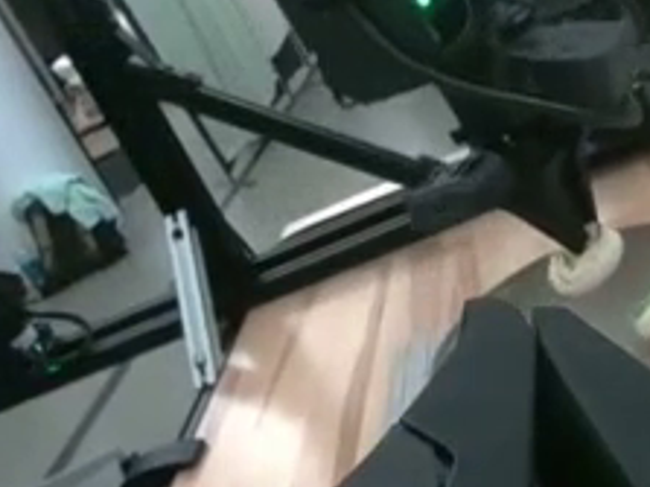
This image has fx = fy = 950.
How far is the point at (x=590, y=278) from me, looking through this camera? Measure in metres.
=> Roughly 0.539 m.
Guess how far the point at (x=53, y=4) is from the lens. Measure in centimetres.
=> Roughly 75.4 cm.
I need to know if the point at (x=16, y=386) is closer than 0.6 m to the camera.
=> No.
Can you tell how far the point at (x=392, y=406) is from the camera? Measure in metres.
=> Roughly 0.591 m.
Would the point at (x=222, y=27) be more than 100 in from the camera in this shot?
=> Yes.
